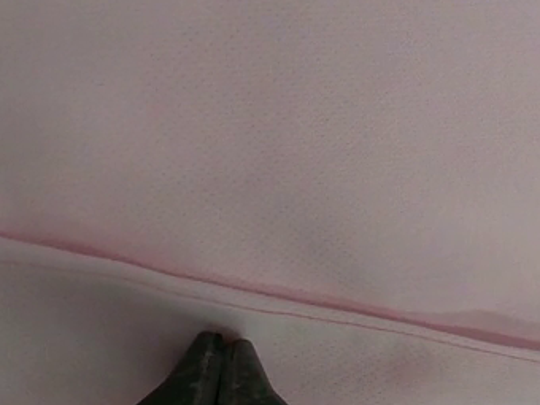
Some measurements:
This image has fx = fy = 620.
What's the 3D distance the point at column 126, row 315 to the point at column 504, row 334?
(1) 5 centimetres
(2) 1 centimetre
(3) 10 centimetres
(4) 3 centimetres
3
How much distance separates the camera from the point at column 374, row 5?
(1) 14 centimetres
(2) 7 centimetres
1
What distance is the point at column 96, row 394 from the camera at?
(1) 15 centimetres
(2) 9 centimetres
1
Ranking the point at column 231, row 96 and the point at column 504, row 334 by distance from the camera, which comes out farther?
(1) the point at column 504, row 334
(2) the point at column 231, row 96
1
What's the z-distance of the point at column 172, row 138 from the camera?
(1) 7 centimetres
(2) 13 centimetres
2
